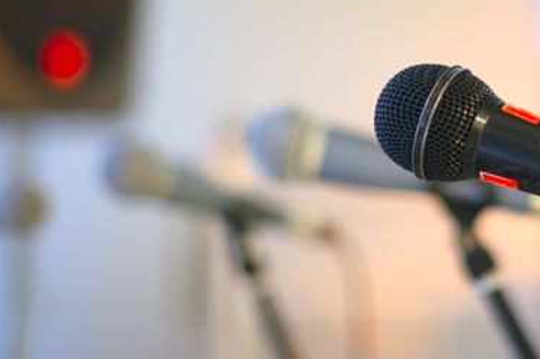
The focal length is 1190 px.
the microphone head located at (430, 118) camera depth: 53 centimeters
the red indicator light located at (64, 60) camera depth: 101 centimeters
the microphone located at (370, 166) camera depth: 70 centimeters
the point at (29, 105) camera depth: 101 centimeters
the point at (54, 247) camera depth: 120 centimeters
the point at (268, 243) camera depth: 123 centimeters
